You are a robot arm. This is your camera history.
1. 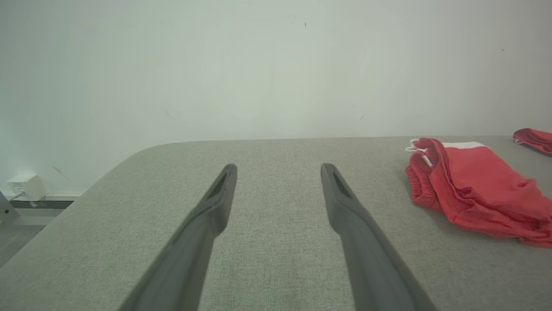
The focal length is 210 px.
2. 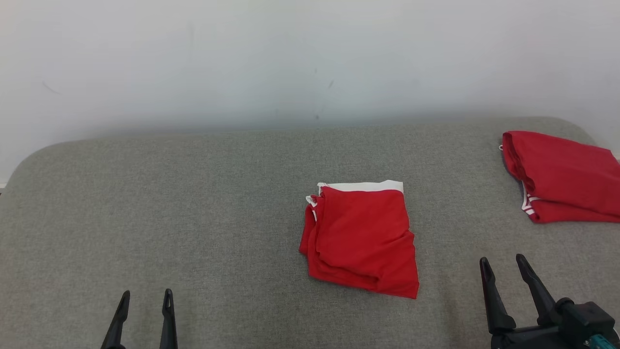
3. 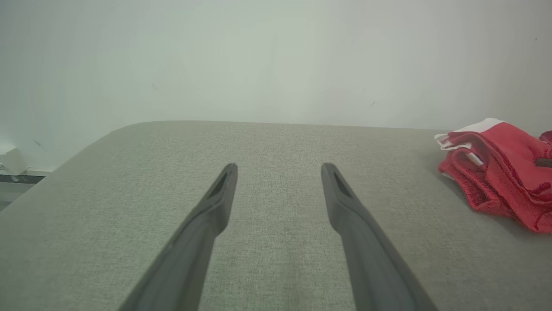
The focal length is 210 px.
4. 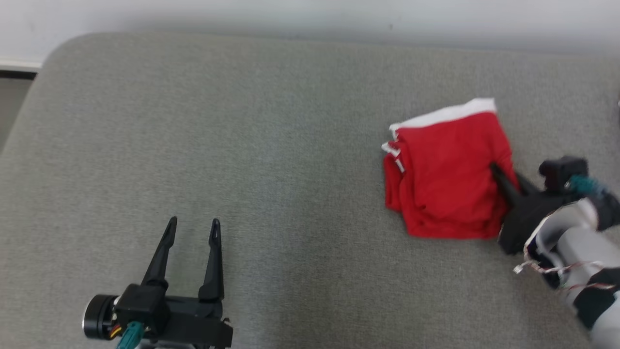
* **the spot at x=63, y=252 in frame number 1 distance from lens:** 237 mm
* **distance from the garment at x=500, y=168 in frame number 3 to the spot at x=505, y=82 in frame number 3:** 554 mm
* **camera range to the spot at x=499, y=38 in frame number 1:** 544 mm
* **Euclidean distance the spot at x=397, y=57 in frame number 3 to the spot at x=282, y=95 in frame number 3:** 302 mm
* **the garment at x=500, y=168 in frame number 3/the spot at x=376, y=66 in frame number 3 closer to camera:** the garment at x=500, y=168 in frame number 3
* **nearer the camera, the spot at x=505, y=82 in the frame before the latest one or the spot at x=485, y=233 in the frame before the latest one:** the spot at x=485, y=233 in the frame before the latest one
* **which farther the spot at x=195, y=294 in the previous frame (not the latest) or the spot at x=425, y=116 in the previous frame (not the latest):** the spot at x=425, y=116 in the previous frame (not the latest)
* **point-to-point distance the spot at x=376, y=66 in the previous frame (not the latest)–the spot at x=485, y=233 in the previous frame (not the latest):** 455 mm
